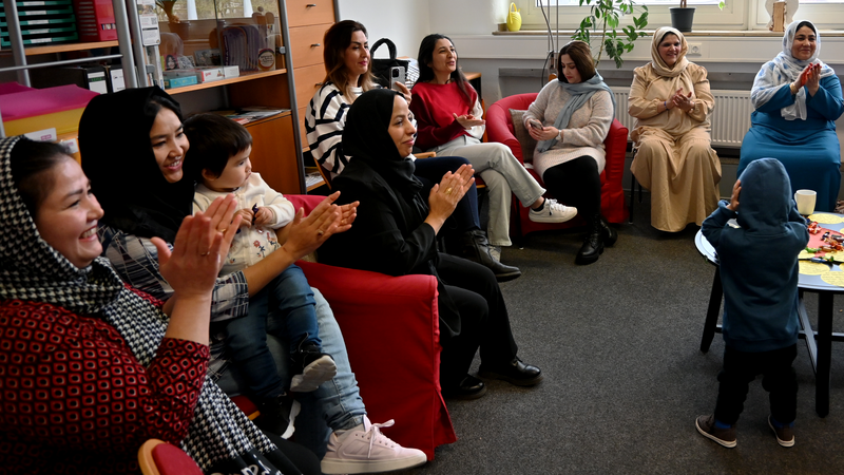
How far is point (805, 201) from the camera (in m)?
2.869
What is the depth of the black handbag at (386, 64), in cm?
416.8
